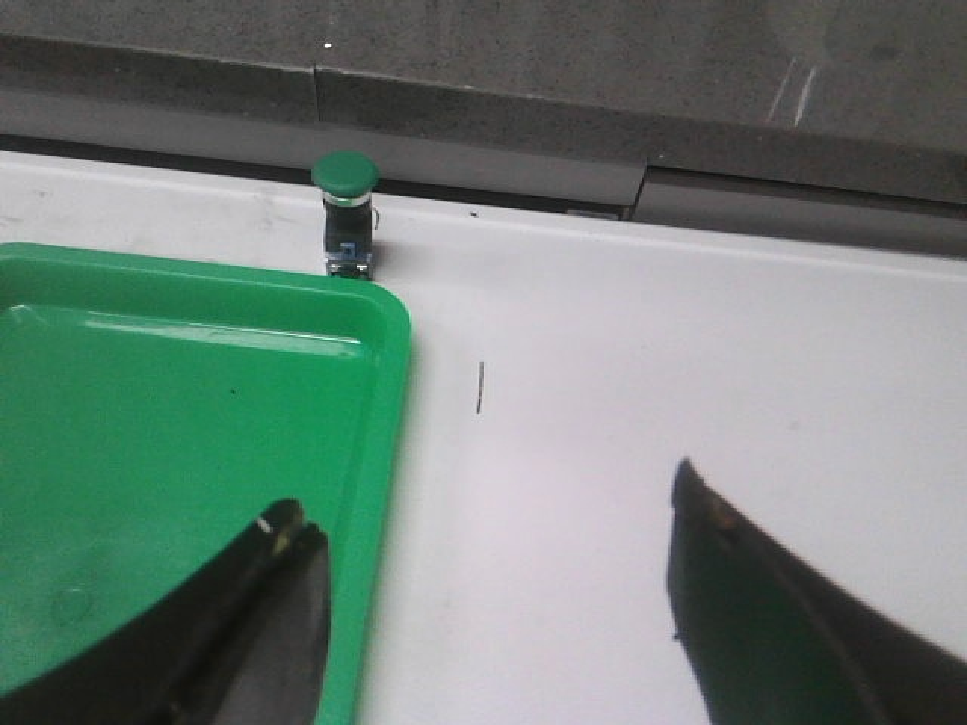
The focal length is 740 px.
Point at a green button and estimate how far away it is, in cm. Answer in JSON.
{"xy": [348, 174], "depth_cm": 43.8}
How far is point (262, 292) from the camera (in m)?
0.435
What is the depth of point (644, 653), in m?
0.351
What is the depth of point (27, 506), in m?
0.362
